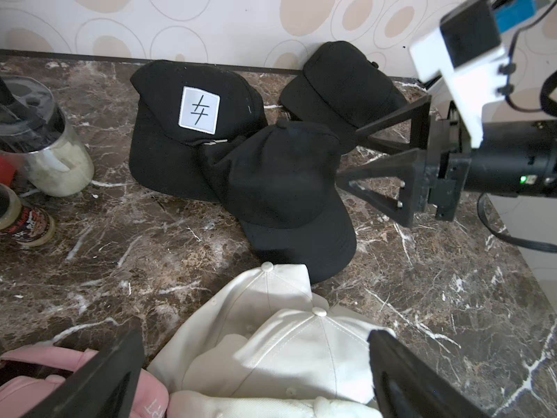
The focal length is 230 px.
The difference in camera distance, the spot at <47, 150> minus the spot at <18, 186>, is -46 millimetres.
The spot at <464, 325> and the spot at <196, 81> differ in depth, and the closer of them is the spot at <196, 81>.
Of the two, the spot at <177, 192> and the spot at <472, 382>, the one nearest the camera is the spot at <177, 192>.
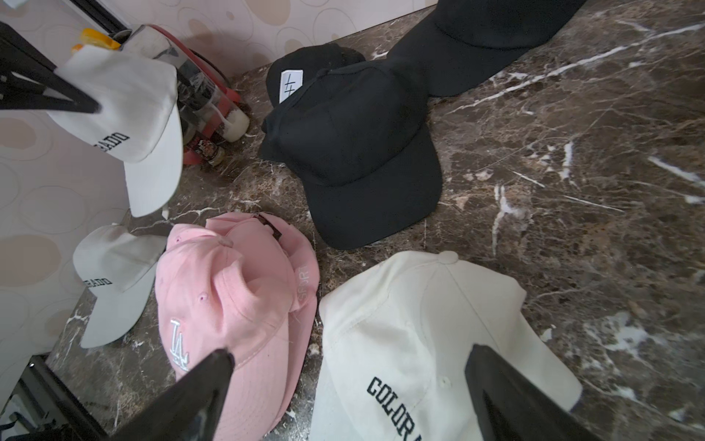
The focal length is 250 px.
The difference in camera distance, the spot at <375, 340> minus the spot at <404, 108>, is -58 millimetres.
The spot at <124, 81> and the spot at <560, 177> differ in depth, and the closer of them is the spot at <560, 177>.
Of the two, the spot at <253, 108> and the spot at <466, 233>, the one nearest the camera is the spot at <466, 233>.
